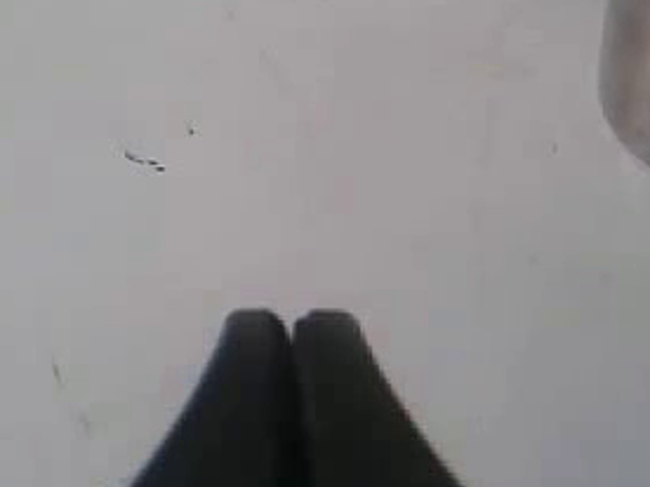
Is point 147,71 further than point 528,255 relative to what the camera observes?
Yes

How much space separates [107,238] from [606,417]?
13.5cm

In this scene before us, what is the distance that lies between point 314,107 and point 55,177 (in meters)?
0.079

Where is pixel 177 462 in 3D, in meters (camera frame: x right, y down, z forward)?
(-0.011, 0.016, 0.089)

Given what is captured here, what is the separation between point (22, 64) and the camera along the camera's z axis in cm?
36.4

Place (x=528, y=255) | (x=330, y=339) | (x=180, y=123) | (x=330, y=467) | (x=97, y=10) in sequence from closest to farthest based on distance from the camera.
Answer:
(x=330, y=467)
(x=330, y=339)
(x=528, y=255)
(x=180, y=123)
(x=97, y=10)

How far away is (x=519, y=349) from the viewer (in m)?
0.286

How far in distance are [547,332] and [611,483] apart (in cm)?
4.0

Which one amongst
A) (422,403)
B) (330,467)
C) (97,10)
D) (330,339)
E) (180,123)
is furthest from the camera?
(97,10)

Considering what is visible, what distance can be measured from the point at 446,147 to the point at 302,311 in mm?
70

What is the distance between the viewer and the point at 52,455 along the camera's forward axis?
10.74 inches

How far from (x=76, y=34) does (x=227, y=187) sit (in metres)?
0.089

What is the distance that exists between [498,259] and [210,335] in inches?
3.00

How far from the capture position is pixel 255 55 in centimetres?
36.0

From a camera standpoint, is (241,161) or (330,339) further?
(241,161)

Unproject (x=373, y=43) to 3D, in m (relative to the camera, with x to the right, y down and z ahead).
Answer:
(0.015, -0.063, 0.362)

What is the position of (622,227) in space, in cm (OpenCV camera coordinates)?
(7.8, -0.5, 30.9)

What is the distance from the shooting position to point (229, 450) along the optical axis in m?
0.090

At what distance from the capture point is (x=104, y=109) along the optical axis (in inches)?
13.70

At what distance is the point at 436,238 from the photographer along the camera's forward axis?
30.9cm

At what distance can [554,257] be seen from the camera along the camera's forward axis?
304 millimetres

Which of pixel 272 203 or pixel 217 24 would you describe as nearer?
pixel 272 203

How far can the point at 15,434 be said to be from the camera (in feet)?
0.908
